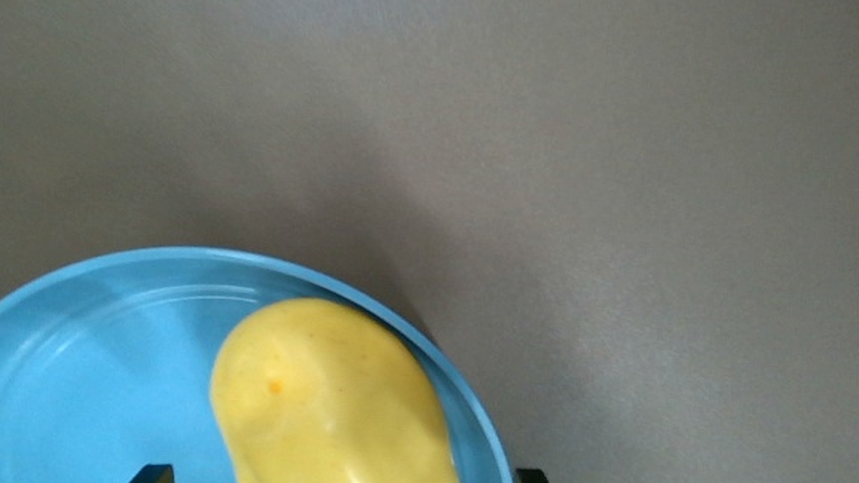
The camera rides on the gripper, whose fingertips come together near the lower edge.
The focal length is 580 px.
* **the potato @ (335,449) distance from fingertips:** 1.0 in
